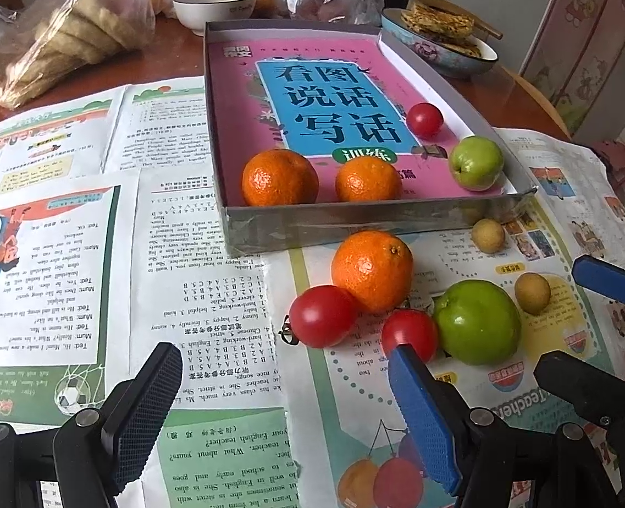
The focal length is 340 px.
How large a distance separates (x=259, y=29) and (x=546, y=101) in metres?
0.565

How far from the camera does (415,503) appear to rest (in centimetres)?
12.5

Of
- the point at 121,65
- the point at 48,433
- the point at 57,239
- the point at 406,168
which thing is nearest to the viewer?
the point at 48,433

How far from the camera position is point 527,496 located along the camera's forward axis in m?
0.124

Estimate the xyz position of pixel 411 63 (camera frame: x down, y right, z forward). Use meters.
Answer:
(-0.216, 0.116, 0.332)

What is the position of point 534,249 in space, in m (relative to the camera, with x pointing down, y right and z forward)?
(-0.005, 0.180, 0.233)

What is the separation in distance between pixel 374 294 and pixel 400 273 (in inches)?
0.62

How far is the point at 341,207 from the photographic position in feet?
0.554

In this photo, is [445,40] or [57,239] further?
[445,40]

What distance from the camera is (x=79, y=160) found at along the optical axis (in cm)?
21.6

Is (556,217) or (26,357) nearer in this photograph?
(26,357)

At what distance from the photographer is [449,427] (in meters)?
0.071

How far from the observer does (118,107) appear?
10.24 inches

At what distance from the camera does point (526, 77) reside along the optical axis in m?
1.340

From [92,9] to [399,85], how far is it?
0.370 m

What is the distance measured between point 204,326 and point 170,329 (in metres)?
0.018

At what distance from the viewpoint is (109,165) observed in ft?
0.712

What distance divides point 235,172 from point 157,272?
0.081 m

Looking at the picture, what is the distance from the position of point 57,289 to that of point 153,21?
368 mm

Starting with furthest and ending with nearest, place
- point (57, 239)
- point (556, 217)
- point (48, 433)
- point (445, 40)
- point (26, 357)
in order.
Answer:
point (445, 40), point (556, 217), point (57, 239), point (26, 357), point (48, 433)

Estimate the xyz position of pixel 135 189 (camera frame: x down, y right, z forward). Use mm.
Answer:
(-44, -119, 205)

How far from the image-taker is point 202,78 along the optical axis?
11.83 inches

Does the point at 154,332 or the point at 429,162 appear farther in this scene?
the point at 429,162
